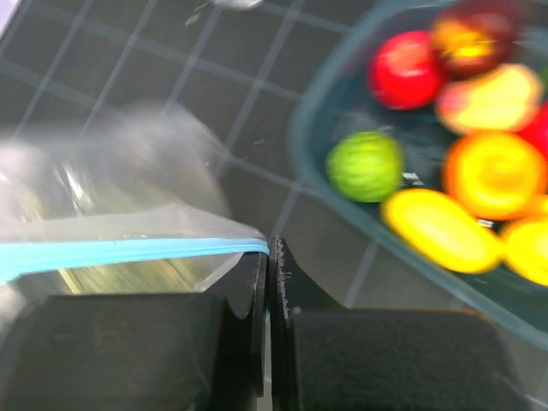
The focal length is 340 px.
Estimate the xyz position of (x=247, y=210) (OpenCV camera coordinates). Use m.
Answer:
(-0.034, 0.006, 0.414)

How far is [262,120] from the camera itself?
430 mm

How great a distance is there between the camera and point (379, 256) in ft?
1.25

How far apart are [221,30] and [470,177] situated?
36.8 cm

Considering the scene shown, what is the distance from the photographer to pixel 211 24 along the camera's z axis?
465 mm

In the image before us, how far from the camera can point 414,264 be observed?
13.55 inches

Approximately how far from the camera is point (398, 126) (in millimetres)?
399

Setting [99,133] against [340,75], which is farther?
[99,133]

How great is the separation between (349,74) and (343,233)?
17.8cm

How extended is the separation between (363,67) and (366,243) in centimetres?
20.0

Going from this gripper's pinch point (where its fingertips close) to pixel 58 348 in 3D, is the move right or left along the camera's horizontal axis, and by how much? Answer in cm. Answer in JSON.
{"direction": "left", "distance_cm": 1.8}

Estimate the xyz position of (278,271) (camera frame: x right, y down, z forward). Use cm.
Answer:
(0.1, 2.0, 10.0)

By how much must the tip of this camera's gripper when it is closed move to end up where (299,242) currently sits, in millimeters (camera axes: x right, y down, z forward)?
(31, 27, 248)

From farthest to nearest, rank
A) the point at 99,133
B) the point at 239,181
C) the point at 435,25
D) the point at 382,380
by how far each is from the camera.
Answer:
the point at 99,133, the point at 239,181, the point at 435,25, the point at 382,380

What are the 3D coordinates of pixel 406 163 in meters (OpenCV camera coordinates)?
(0.153, -0.048, 0.390)

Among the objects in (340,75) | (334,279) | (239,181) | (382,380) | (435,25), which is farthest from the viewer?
(239,181)

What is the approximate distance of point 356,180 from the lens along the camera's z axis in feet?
1.12

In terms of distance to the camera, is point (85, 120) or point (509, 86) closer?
point (509, 86)

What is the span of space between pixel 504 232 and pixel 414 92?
0.548 ft

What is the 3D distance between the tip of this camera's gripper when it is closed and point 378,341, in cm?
11.8

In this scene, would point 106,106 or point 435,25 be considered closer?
point 435,25

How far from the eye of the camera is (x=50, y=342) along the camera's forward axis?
3.1cm

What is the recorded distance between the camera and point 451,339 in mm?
32

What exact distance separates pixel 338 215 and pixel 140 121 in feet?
0.97

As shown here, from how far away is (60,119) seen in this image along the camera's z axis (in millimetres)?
481

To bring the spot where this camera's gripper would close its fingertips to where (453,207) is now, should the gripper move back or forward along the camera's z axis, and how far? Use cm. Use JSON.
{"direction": "forward", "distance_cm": 17.6}

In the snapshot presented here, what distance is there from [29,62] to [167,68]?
9.09 inches
